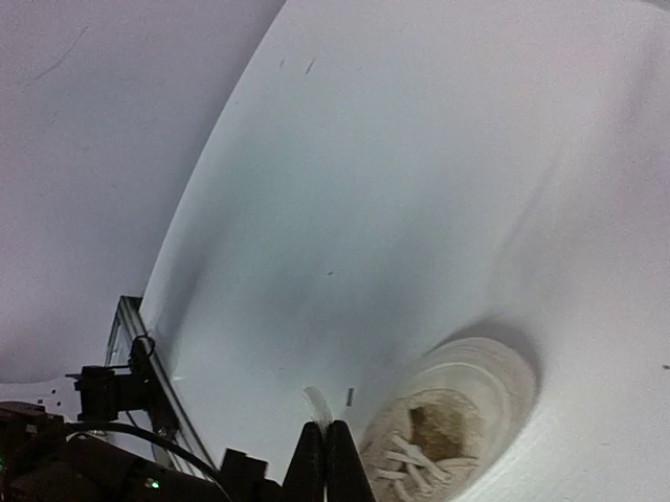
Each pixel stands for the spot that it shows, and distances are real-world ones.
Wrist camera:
distance between the spot at (224, 219) and the spot at (233, 284): 9.4 centimetres
more distant of the spot at (572, 130) / the spot at (44, 375): the spot at (44, 375)
nearer of the spot at (233, 284) and the spot at (603, 222): the spot at (603, 222)
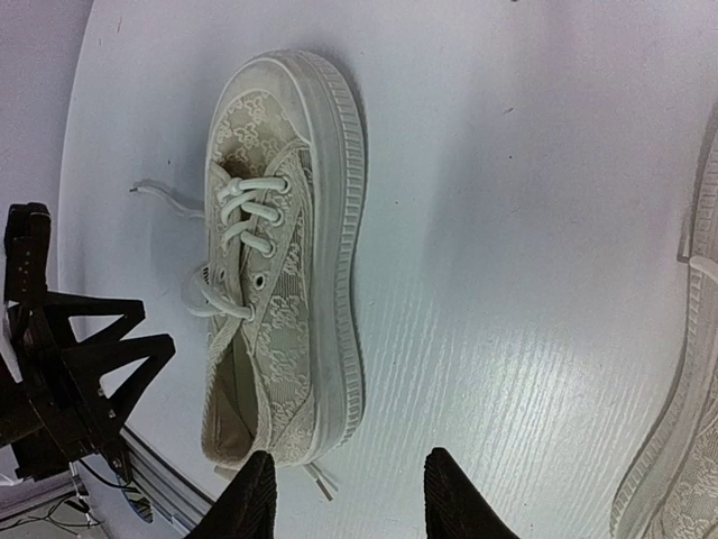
distance between the spot at (198, 261) and the spot at (402, 519): 25.0 centimetres
more distant of the spot at (198, 261) / the spot at (302, 147): the spot at (198, 261)
nearer of the spot at (402, 519) and the spot at (70, 442): the spot at (70, 442)
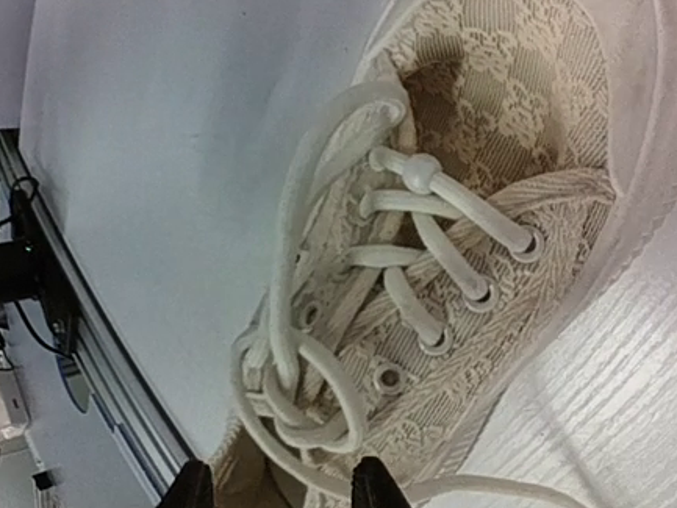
distance between the spot at (391, 171) and the spot at (75, 211): 39.8 centimetres
more distant of the spot at (371, 180) / the spot at (612, 247): the spot at (371, 180)
nearer of the spot at (179, 429) and the spot at (643, 355): the spot at (643, 355)
